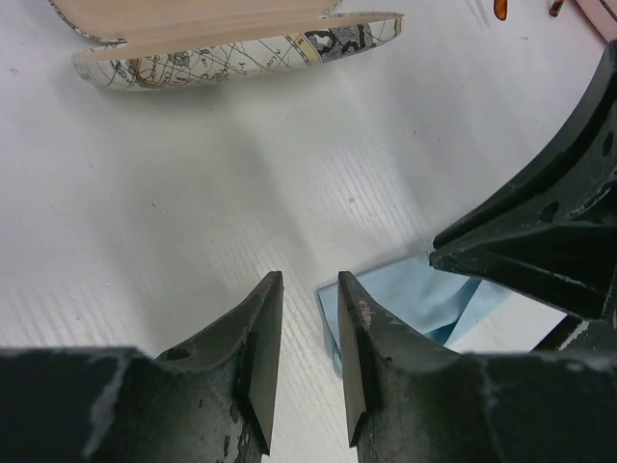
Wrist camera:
Which sits closer to the camera, the spot at pixel 522,55 or the spot at pixel 236,417, in this frame?
=> The spot at pixel 236,417.
Calculate the distance from the spot at pixel 582,316 to the spot at pixel 85,95.
=> 24.6 cm.
Does the gap between the lens and the spot at pixel 582,316 exceed 30 cm? (yes/no)
=> No.
